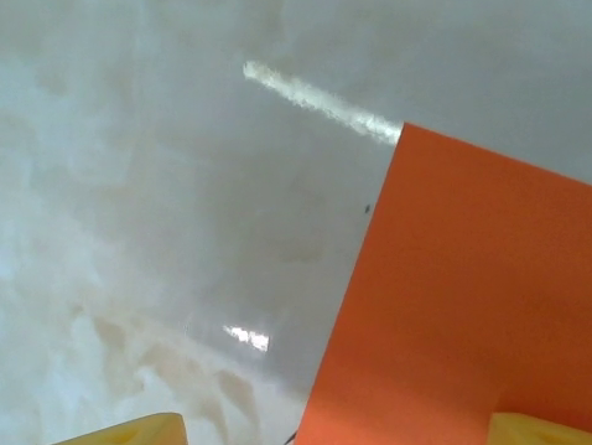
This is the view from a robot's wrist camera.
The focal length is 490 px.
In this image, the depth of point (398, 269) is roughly 4 inches.
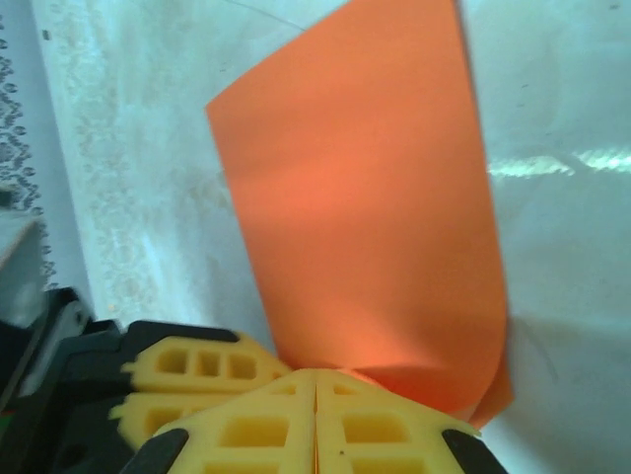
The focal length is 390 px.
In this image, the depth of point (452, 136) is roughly 3 inches.
